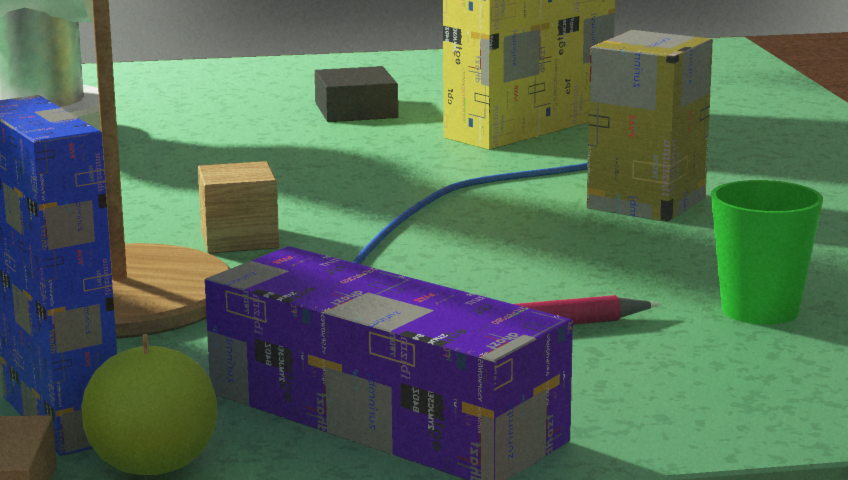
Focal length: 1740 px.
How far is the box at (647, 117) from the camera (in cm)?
132.6
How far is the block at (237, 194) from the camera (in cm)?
132.0
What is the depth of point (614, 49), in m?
1.285
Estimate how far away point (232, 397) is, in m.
0.996
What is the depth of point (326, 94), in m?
1.578
